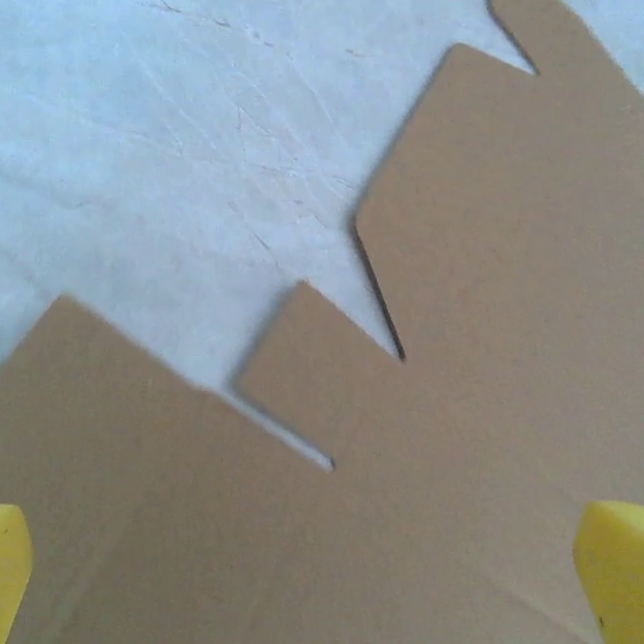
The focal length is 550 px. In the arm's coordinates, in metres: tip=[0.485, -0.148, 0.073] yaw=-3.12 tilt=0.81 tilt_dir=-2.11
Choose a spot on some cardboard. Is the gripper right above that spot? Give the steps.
Cardboard: at (559, 262)
Where the gripper would land: (204, 504)
Gap right in the picture ≈ 0.139 m
Gap up in the picture ≈ 0.081 m
Picture right, in the arm's axes = (cos(yaw), sin(yaw)) = (cos(-3.12), sin(-3.12)) = (-1.000, -0.022)
Picture up, in the arm's axes = (-sin(yaw), cos(yaw)) = (0.022, -1.000)
Move = gap right × picture right + gap up × picture up = 0.139 × (-1.000, -0.022) + 0.081 × (0.022, -1.000) = (-0.137, -0.084) m
Target = tip + move = (0.485, -0.148) + (-0.137, -0.084) = (0.348, -0.232) m
Distance to move = √((-0.137)² + (-0.084)²) = 0.161 m
Lined up (within 0.02 m)? 0.161 ≥ 0.02, so no
